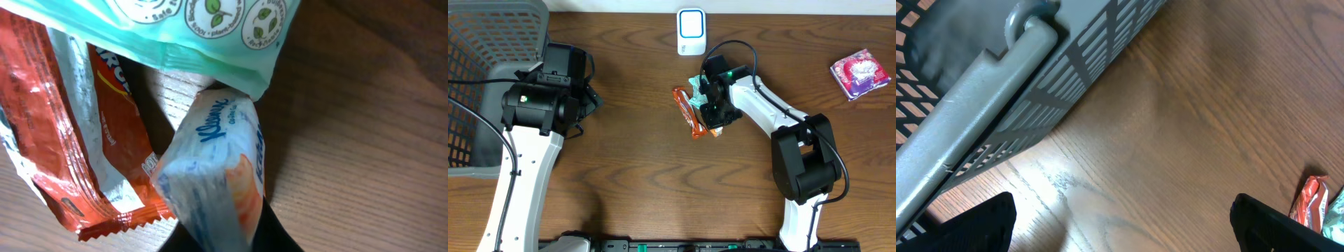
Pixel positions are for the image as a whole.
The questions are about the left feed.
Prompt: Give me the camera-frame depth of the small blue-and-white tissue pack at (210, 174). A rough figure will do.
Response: 2 inches

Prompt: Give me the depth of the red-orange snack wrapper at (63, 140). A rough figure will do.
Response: 3 inches

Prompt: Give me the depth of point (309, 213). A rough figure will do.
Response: 5 inches

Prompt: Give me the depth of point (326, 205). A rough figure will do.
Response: 5 inches

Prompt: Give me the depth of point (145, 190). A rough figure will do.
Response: 4 inches

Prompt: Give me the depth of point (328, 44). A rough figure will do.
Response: 3 inches

